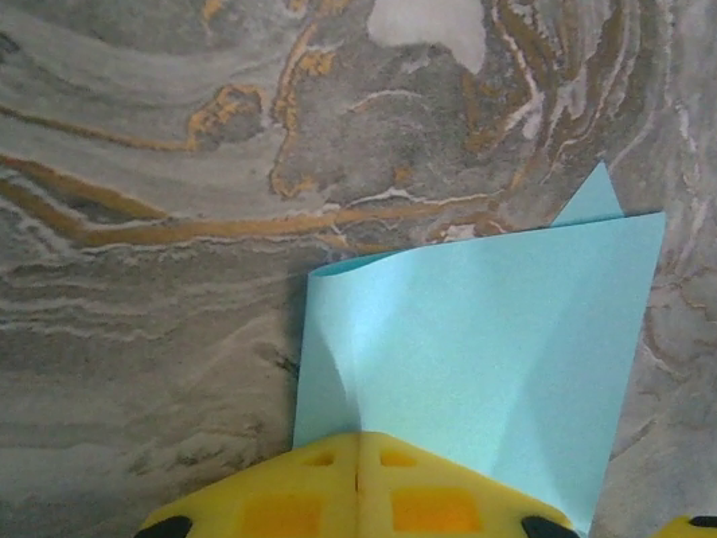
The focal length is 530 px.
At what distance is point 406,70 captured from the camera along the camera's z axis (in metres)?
0.07

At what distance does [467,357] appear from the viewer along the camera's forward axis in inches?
4.02

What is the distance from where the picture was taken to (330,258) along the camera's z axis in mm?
76

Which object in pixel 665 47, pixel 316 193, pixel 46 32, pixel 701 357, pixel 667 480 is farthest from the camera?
pixel 667 480

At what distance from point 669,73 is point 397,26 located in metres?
0.07

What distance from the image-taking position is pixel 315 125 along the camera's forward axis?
6.8 centimetres

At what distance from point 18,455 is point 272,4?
0.06 metres

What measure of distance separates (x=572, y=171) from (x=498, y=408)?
0.05m

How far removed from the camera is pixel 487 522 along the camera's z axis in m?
0.06

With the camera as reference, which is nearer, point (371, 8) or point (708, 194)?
point (371, 8)

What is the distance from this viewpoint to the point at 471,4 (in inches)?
2.95

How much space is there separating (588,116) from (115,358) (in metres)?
0.09

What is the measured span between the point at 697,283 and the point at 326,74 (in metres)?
0.14

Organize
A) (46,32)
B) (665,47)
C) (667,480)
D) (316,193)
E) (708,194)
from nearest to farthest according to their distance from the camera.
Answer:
1. (46,32)
2. (316,193)
3. (665,47)
4. (708,194)
5. (667,480)

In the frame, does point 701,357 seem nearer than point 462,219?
No

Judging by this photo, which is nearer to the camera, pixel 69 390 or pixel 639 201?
pixel 69 390

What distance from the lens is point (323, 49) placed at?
0.07 metres

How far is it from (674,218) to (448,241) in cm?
7.6

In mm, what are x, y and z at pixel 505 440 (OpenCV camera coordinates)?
(33, 39, 120)

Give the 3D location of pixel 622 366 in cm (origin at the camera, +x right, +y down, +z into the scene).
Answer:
(7.0, 2.6, 14.2)

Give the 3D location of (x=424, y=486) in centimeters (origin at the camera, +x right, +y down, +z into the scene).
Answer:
(0.9, 2.9, 7.2)

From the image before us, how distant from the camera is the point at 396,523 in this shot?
2.83 inches

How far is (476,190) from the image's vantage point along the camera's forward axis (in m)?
0.09
